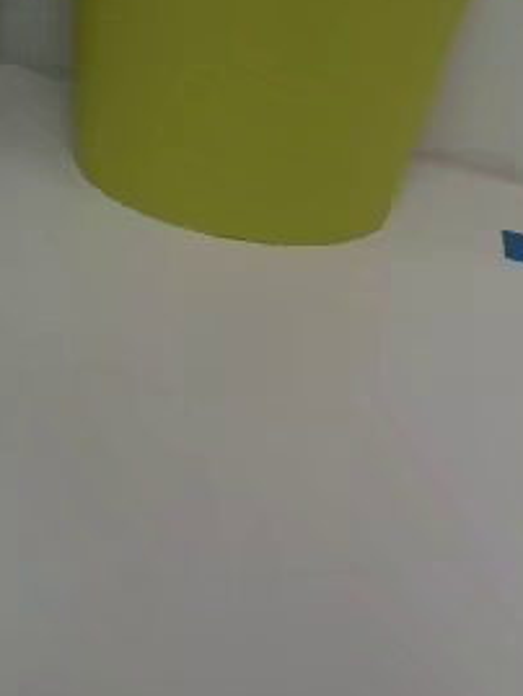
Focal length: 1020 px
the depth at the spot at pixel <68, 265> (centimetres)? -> approximately 39.7 centimetres
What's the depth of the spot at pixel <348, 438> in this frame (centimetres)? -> approximately 33.0 centimetres
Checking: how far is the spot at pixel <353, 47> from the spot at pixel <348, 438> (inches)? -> approximately 6.6 inches
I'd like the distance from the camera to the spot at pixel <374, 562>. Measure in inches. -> approximately 11.0 inches
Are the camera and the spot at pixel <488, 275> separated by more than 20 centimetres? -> yes
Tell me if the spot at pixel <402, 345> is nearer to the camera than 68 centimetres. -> yes
